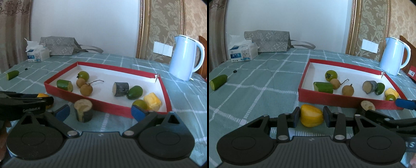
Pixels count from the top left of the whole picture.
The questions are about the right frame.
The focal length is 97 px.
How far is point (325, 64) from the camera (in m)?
0.34
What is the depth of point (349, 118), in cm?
9.8
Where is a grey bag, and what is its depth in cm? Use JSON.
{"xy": [270, 41], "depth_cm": 46.4}
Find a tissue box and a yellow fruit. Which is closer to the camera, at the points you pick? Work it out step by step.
Tissue box: pixel (242, 53), depth ~ 35.0 cm
Yellow fruit: pixel (311, 115), depth ~ 13.2 cm
Compare the depths: 13.2 < 35.0
Answer: yellow fruit
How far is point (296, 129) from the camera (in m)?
0.14
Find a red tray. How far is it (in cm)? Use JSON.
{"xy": [325, 100], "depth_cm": 18.7}
